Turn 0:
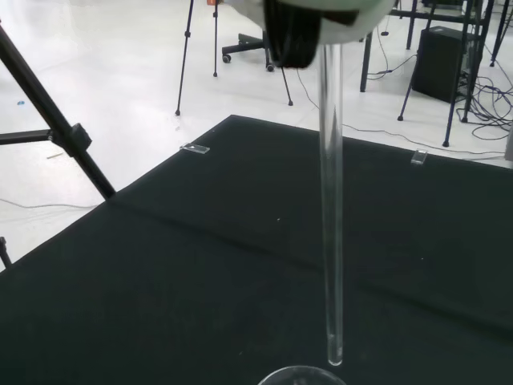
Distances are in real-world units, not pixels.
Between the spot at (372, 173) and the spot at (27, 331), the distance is 493 millimeters.
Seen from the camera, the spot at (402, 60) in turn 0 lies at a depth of 3543 millimeters.
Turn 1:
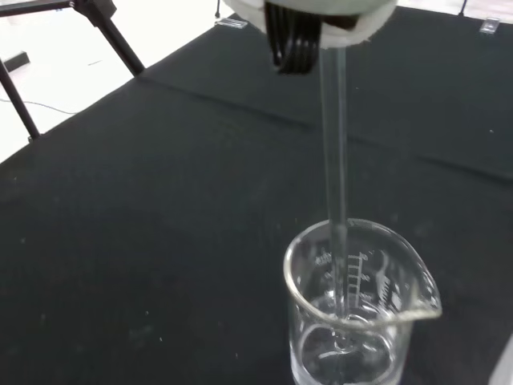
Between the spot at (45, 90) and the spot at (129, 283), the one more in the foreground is the spot at (129, 283).
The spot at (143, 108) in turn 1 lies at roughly 558 millimeters from the camera.
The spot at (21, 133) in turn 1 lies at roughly 1971 millimeters from the camera.
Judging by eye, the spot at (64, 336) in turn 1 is 340 millimeters from the camera.
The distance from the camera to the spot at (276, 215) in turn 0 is 638 millimeters.
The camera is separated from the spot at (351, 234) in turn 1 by 268 millimeters.
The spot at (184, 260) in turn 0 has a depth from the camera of 563 millimeters.
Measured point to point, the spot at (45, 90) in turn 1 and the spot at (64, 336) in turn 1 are 2086 millimeters apart.
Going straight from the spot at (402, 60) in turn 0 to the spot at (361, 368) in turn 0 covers 3430 millimeters.
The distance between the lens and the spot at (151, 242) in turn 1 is 401 millimeters.
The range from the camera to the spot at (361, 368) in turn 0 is 438 millimeters.
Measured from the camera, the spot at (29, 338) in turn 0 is 468 millimeters away.
